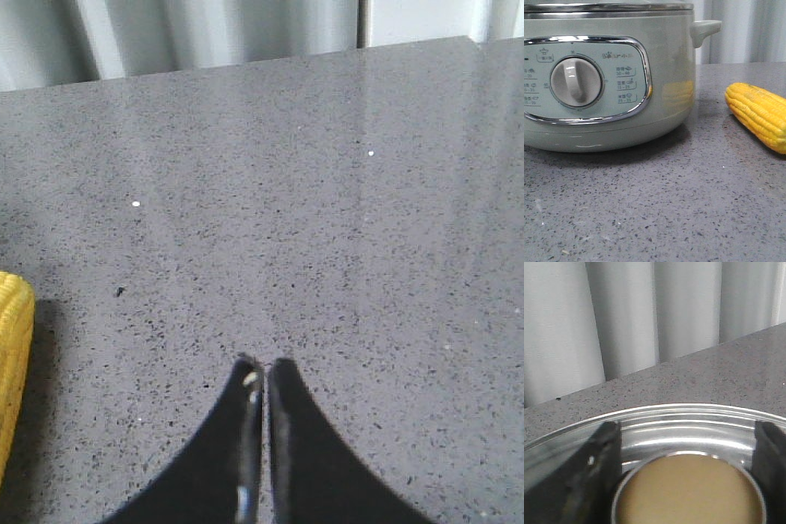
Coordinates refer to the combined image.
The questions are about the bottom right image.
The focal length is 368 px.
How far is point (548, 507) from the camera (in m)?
0.070
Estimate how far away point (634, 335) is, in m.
0.558
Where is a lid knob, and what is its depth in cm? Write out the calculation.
Location: (688, 505)
Opposite edges: (612, 503), (765, 503)
Apparent span = 765 - 612 = 153 px
Real span: about 3.7 cm
Depth = focal length * real span / apparent span = 368 * 3.7 / 153 = 8.9 cm
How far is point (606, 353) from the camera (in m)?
0.557
